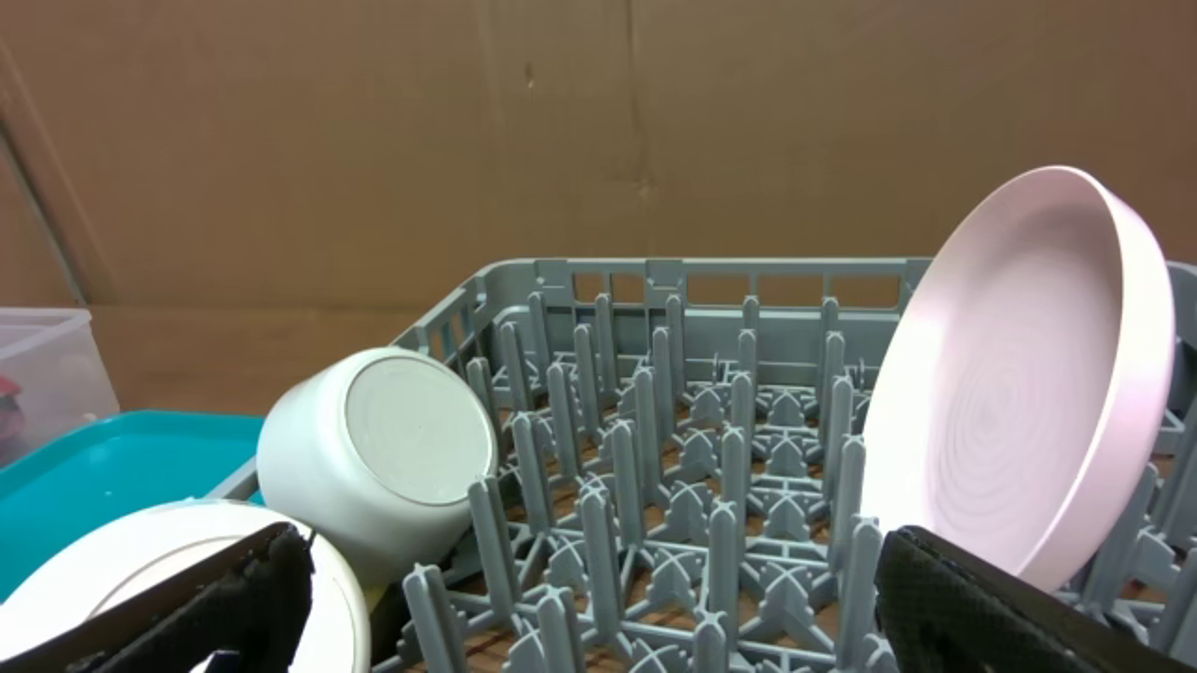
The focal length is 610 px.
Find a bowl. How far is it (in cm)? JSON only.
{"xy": [373, 458], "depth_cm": 26.5}
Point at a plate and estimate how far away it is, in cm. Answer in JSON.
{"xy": [1020, 393], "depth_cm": 24.0}
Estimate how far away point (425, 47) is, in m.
0.595
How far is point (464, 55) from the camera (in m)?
0.588
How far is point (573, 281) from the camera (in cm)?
50.0
